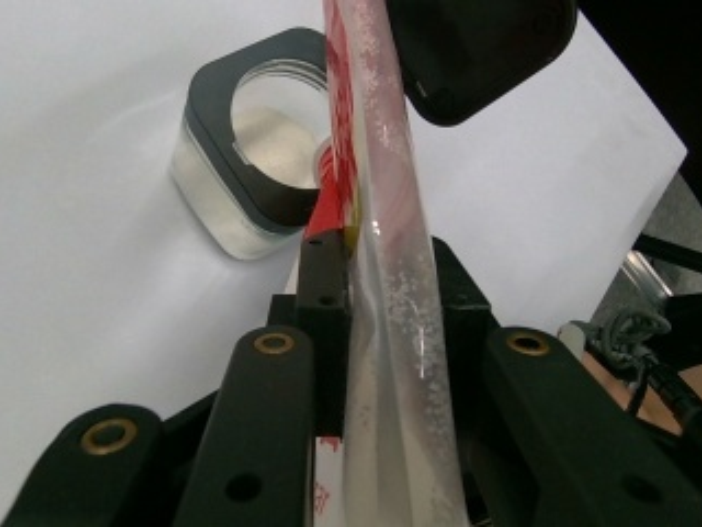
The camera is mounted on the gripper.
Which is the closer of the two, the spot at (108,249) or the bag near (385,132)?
the bag near (385,132)
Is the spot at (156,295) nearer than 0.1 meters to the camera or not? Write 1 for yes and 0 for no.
0
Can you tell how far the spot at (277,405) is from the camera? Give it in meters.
0.063 meters
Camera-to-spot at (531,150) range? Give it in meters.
0.361 meters
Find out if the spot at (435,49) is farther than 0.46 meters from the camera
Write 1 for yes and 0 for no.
0
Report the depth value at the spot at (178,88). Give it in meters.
0.256 meters
